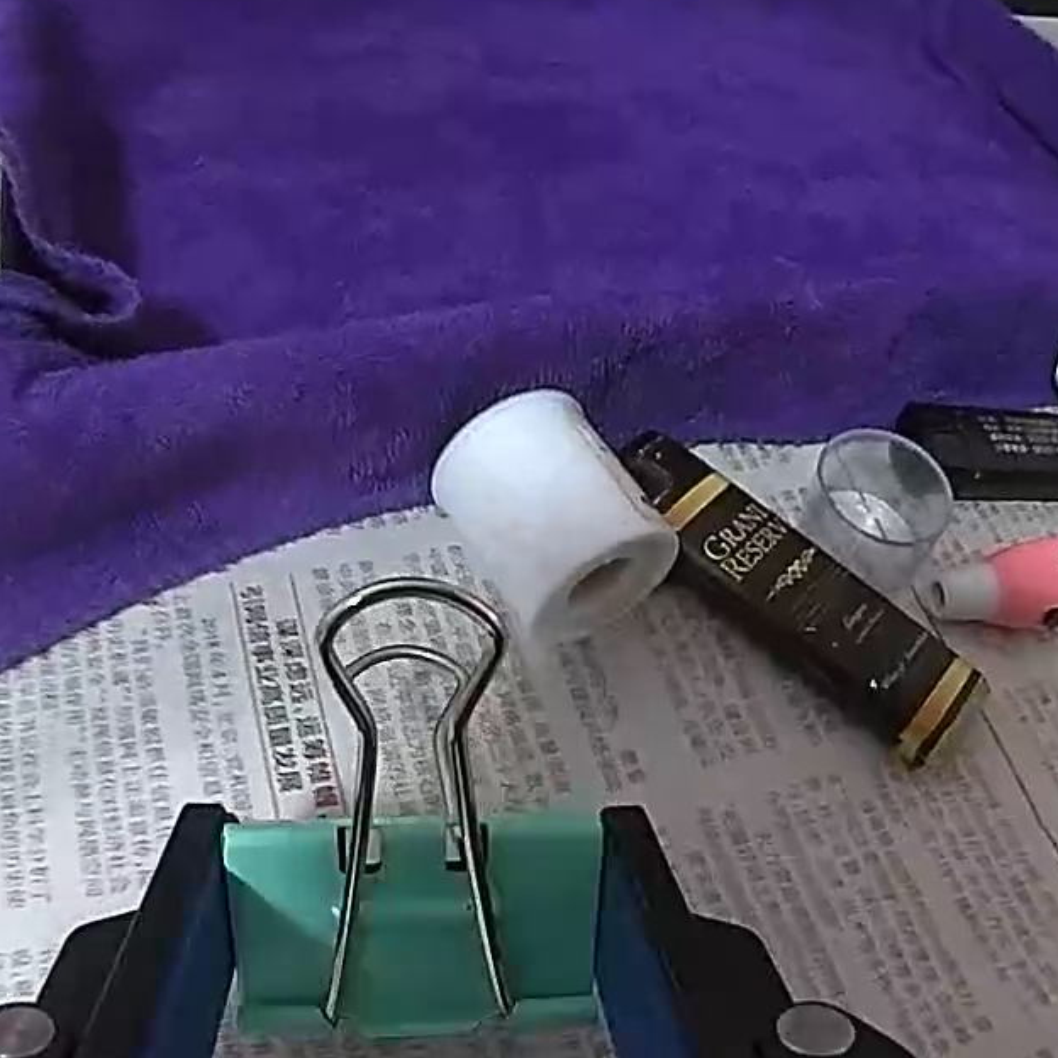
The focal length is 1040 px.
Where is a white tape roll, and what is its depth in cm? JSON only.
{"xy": [556, 509], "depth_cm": 15.7}
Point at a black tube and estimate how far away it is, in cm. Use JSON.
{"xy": [816, 585], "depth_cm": 17.0}
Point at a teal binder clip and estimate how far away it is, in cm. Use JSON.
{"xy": [411, 924], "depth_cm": 10.6}
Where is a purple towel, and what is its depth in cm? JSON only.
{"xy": [514, 189], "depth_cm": 24.2}
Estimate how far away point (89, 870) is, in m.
0.143
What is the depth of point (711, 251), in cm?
23.2
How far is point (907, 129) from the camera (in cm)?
28.3
